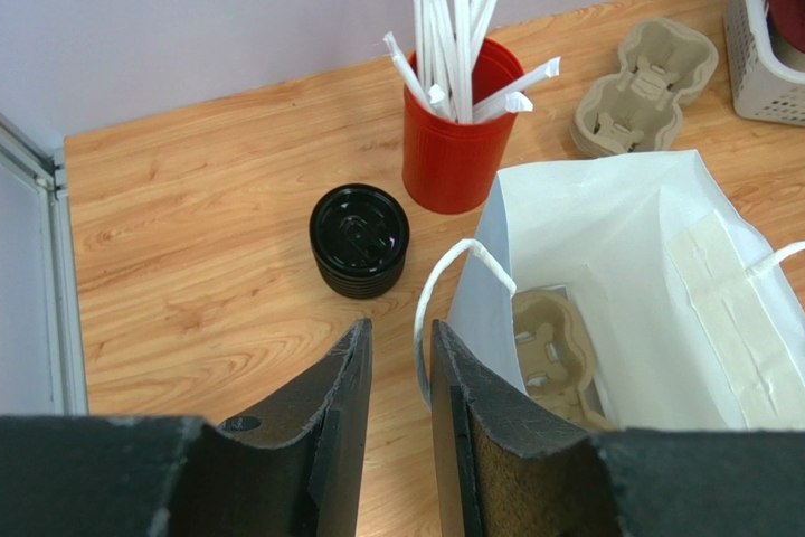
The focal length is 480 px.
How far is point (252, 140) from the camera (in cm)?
57.4
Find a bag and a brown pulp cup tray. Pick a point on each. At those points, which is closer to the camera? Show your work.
Bag: at (622, 228), depth ≈ 31.8 cm
Brown pulp cup tray: at (628, 116), depth ≈ 55.0 cm
Compare the depths: 31.8 < 55.0
Closer: bag
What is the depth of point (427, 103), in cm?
42.3
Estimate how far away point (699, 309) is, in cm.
27.5
